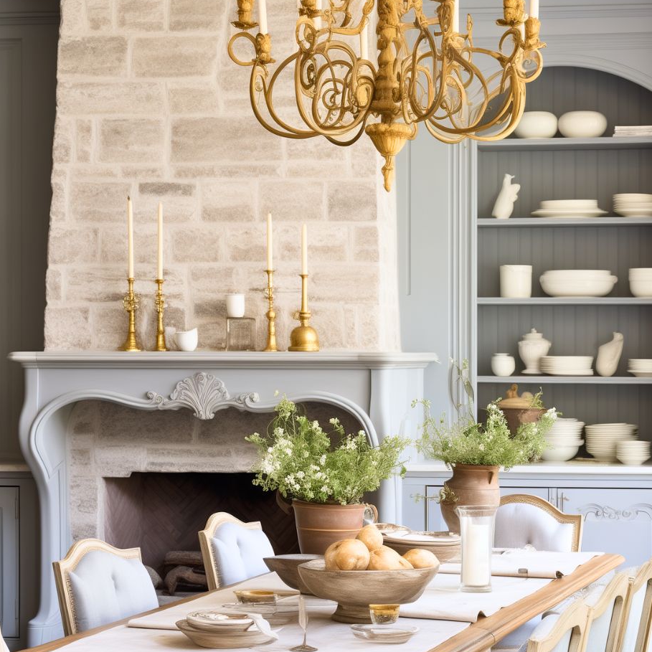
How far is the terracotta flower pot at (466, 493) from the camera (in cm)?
397.1
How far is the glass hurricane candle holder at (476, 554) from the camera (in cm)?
354.1
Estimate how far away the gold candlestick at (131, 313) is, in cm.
585.5
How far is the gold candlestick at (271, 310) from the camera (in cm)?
577.3
